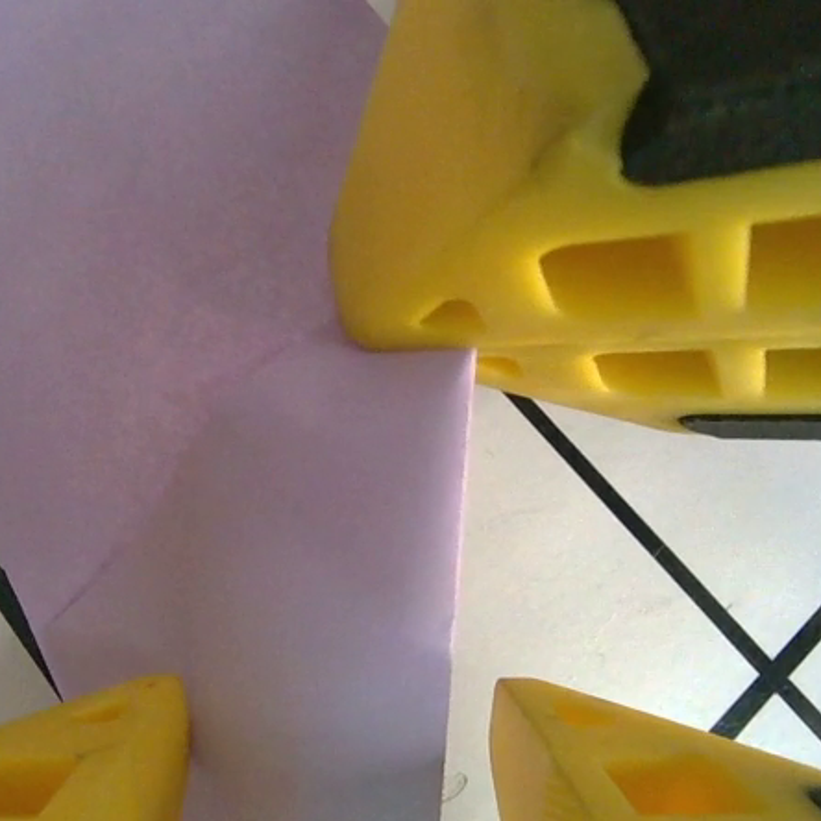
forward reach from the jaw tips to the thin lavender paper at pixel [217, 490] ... 2.4 cm
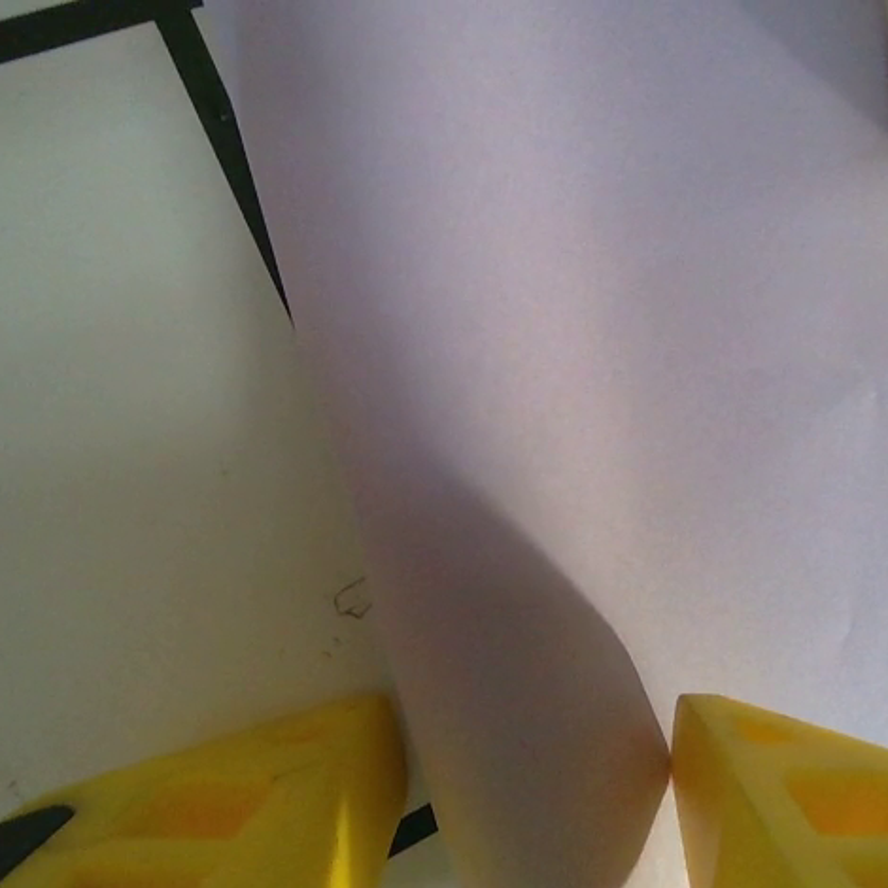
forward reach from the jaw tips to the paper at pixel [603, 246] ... 2.9 cm
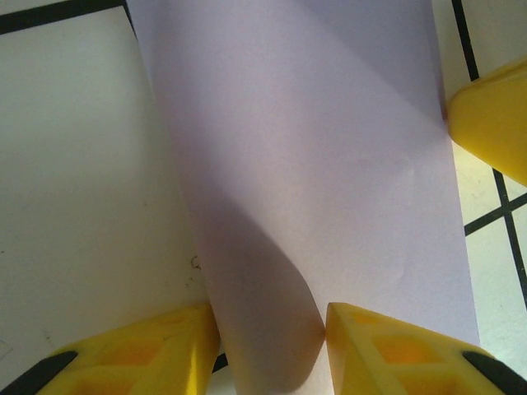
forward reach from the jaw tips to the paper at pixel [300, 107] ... 2.8 cm
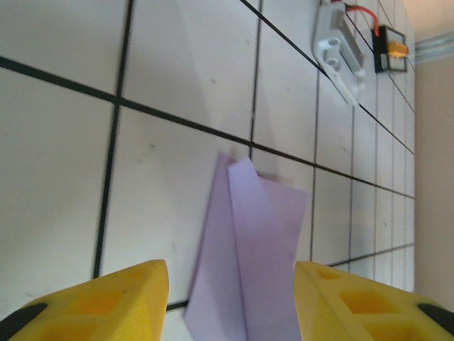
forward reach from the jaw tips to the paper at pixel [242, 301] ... 6.3 cm
